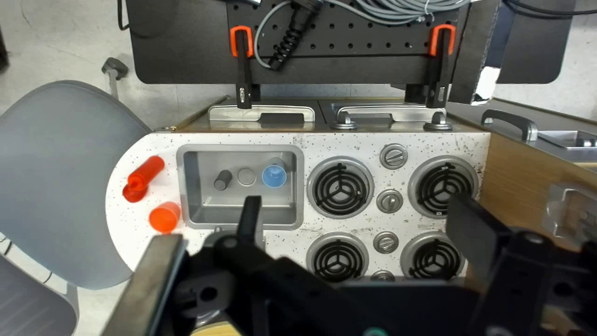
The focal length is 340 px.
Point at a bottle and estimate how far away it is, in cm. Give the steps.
Location: (147, 172)
Endpoints: (127, 200), (157, 156)
Size in pixels = √((157 - 127)² + (200 - 156)²) = 53 px
Physical size ≈ 9.9 cm
Distance = focal length · physical size / size in pixels = 340 · 9.9 / 53 = 63.5 cm
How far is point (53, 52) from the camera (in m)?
1.141
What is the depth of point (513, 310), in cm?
7.6
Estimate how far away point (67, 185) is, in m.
0.809
